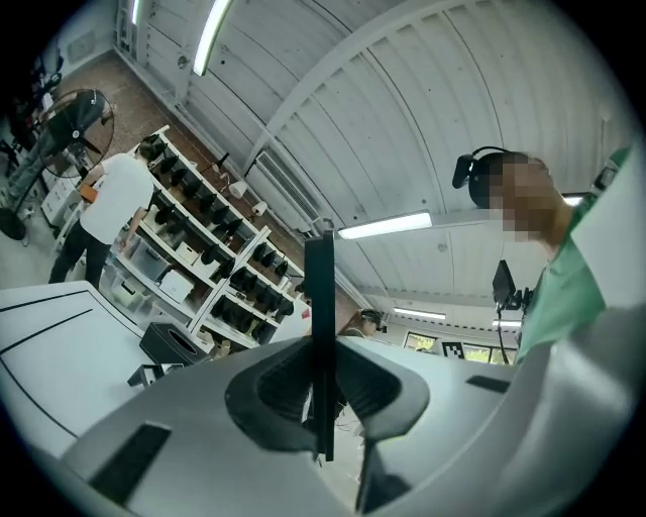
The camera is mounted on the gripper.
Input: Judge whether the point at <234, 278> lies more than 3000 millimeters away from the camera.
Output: no
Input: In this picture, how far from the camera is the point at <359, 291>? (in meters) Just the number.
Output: 4.129
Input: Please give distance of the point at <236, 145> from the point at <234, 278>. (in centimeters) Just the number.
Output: 237.0
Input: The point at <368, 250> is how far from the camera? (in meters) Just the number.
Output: 2.893
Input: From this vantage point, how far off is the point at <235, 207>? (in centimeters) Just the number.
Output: 236.9
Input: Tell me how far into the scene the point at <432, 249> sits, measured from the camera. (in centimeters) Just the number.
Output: 205.9
